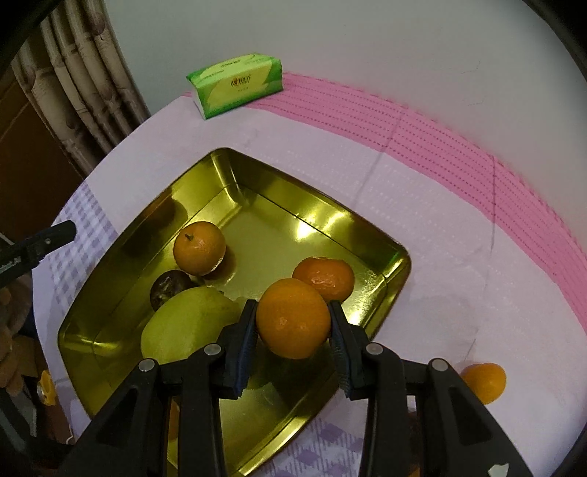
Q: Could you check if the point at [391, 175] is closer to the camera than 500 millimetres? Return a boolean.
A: true
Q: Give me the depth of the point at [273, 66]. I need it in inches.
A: 10.1
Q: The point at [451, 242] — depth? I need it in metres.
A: 0.173
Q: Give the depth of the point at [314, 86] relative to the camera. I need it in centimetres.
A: 30.4
